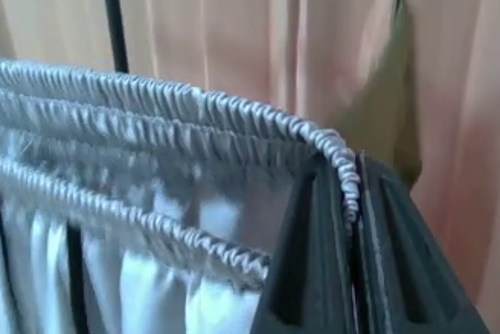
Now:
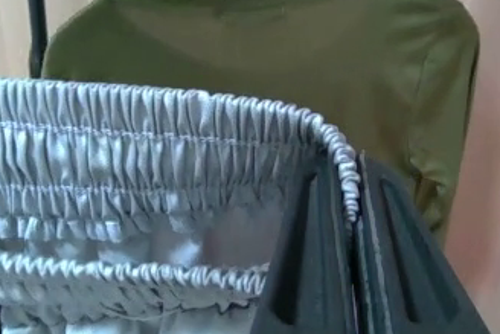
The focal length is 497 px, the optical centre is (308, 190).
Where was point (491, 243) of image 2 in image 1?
out of view
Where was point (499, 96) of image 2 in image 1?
out of view
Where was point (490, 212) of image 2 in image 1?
out of view
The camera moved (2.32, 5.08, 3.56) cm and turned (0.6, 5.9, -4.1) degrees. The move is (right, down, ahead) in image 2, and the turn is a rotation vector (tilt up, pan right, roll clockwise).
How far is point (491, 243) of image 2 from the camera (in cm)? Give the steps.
In image 1: out of view, so can't triangulate
Depth ≈ 61.0 cm
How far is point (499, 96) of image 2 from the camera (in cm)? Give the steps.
In image 1: out of view, so can't triangulate
Depth ≈ 54.6 cm
